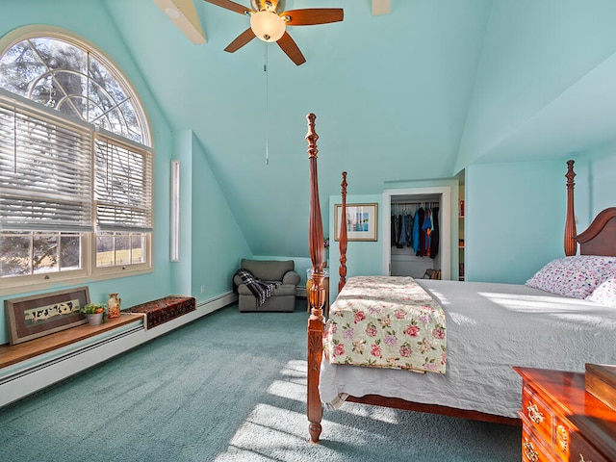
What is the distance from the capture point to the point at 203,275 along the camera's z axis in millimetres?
4047

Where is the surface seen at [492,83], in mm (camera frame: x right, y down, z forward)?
(1705, -1366, 2646)

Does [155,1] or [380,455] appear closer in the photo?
[380,455]

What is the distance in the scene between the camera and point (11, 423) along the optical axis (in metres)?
1.77

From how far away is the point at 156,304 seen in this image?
10.9ft

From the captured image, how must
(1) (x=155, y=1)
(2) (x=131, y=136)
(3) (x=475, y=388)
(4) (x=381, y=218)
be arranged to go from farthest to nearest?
(4) (x=381, y=218)
(2) (x=131, y=136)
(1) (x=155, y=1)
(3) (x=475, y=388)

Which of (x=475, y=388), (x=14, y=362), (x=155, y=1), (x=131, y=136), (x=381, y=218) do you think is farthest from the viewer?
(x=381, y=218)

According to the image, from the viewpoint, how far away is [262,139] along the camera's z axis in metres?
3.75

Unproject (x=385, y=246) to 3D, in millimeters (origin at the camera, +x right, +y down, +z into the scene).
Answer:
(1142, 234, 4219)

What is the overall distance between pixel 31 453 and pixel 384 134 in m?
3.96

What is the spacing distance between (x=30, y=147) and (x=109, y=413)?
6.81 feet

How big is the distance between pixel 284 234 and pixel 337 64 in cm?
278

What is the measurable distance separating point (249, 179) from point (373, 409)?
10.9 feet

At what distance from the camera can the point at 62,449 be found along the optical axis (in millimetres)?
1567

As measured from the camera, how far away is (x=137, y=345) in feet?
9.41

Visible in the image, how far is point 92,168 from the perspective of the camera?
274 centimetres

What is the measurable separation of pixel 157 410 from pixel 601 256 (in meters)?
3.53

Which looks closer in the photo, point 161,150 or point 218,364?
point 218,364

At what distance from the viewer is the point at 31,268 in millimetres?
2305

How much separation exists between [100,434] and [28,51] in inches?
113

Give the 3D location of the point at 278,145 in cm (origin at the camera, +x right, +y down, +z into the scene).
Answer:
(-39, -113, 380)

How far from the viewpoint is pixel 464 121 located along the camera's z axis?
3.29 metres

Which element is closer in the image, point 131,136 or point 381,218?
point 131,136
